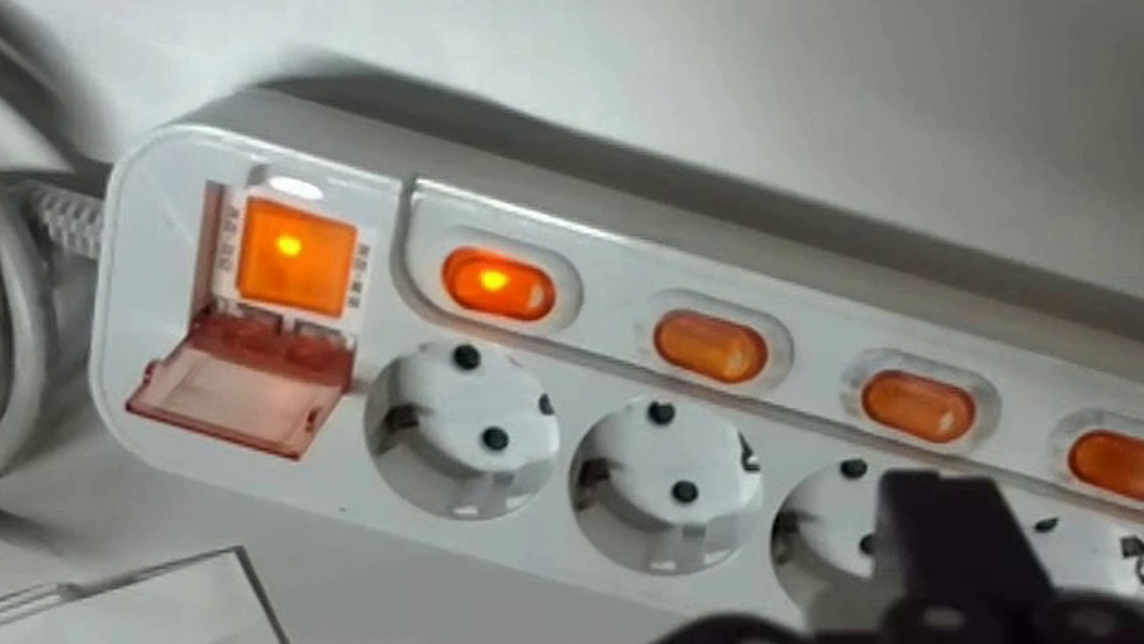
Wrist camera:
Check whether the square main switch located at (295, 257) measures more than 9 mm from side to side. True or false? True.
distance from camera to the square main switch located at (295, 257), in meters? Somewhere near 0.259 m.
